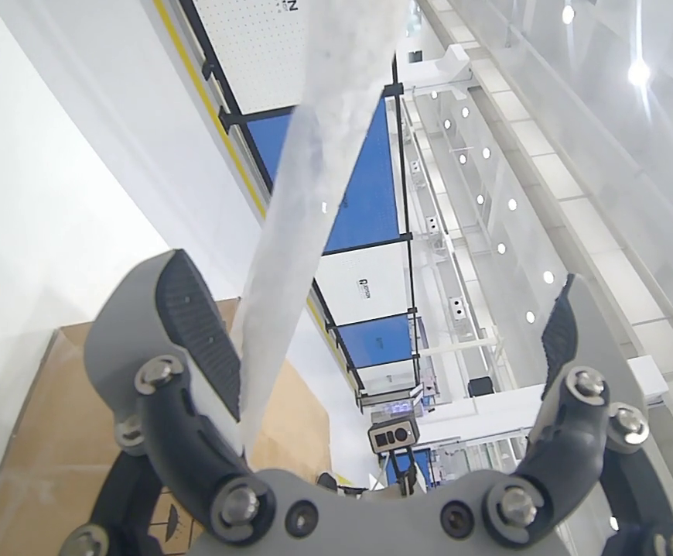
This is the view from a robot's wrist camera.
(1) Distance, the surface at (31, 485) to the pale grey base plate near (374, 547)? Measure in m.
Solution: 0.29
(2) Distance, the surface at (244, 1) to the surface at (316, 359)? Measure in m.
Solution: 3.04
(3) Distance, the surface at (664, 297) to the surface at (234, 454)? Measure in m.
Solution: 6.65
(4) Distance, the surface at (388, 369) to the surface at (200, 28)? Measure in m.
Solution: 4.67
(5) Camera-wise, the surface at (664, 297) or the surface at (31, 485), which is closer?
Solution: surface at (31, 485)
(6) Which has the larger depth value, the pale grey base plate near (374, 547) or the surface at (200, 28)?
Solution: surface at (200, 28)
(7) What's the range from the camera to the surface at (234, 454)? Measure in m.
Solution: 0.08
